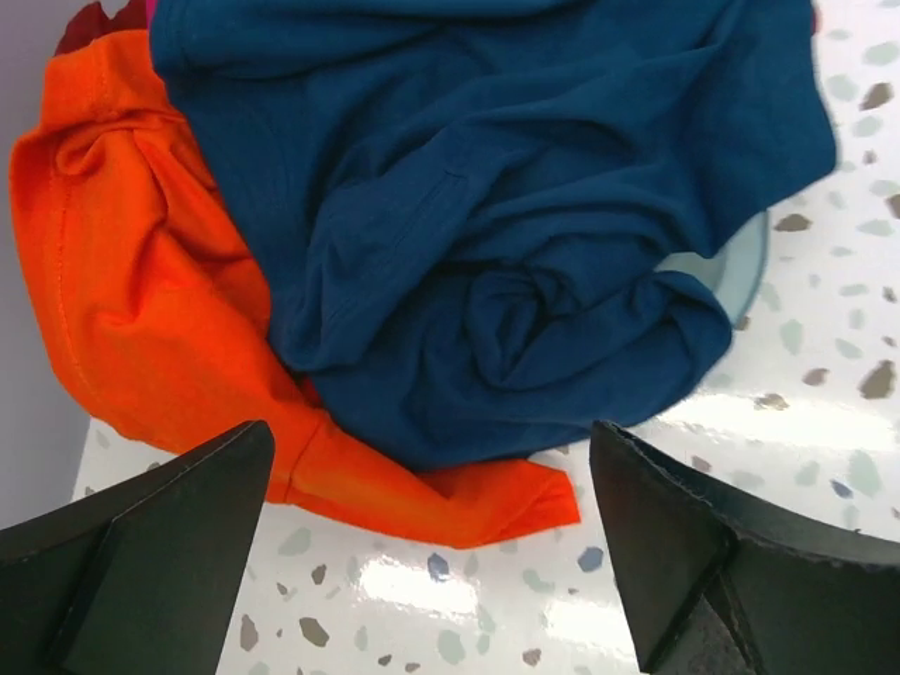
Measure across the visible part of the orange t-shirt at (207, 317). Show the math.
True size ≈ 26.9 cm
Opposite edges: (32, 132), (419, 541)
Size in the image = √((419 - 32)² + (541 - 132)²) = 563 px
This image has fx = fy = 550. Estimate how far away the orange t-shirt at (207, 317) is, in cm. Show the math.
Depth = focal length × true size / size in the image = 550 × 26.9 / 563 = 26.3 cm
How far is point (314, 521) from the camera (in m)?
0.338
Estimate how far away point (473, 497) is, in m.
0.277
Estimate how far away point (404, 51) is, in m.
0.250
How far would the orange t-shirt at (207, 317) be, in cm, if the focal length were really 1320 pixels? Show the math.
Depth = focal length × true size / size in the image = 1320 × 26.9 / 563 = 63.1 cm
